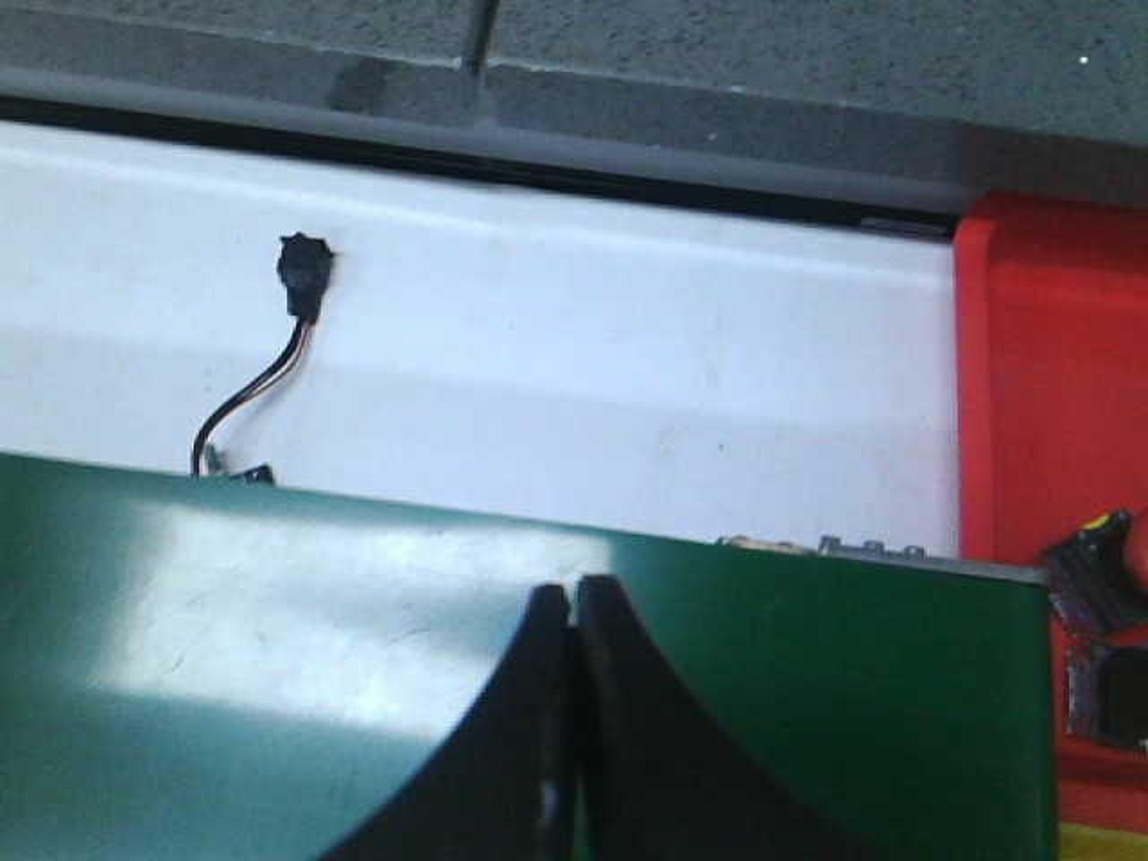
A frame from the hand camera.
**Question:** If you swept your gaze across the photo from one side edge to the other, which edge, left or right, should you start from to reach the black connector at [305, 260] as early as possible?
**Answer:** left

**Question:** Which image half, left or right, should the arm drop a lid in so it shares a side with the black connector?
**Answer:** left

